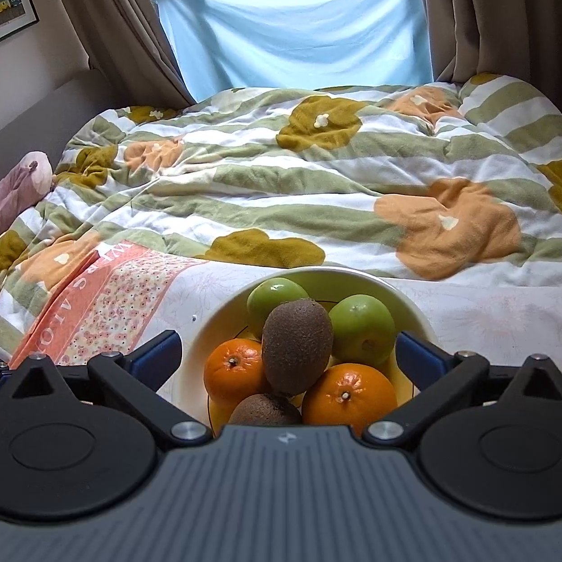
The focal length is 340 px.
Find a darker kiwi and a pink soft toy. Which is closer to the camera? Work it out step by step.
Darker kiwi: pixel (297, 341), depth ≈ 19.9 cm
Pink soft toy: pixel (29, 181), depth ≈ 88.0 cm
Compare the depths: 19.9 < 88.0
Closer: darker kiwi
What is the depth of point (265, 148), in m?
0.90
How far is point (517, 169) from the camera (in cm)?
56.0
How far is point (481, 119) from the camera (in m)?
0.79
